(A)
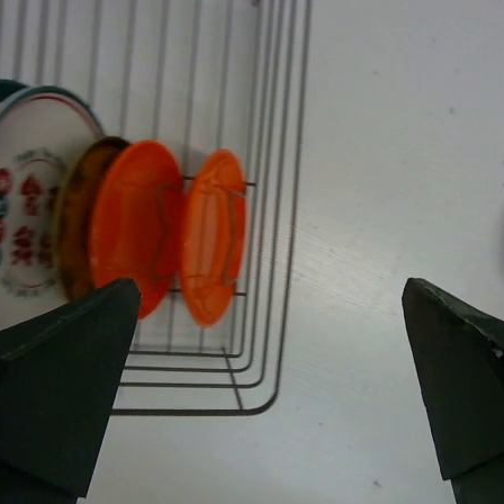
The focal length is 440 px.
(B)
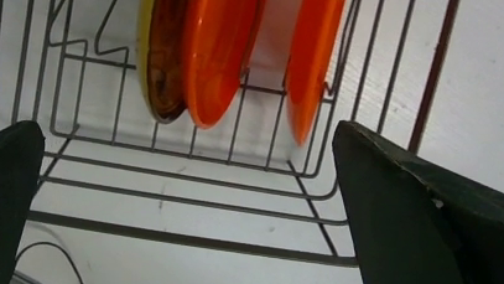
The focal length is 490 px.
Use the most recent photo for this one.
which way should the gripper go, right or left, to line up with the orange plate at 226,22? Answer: Right
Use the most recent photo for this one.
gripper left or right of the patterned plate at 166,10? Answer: Right
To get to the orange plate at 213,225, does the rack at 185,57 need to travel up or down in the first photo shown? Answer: Down
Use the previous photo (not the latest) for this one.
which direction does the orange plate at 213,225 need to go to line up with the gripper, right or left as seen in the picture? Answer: Right
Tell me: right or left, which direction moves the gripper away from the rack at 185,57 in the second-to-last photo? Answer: Right
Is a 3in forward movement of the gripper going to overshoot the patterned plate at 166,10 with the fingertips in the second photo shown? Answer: No
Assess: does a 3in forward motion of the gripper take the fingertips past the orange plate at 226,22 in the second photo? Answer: No
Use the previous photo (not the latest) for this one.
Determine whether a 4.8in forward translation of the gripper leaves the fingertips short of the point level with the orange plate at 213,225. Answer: Yes
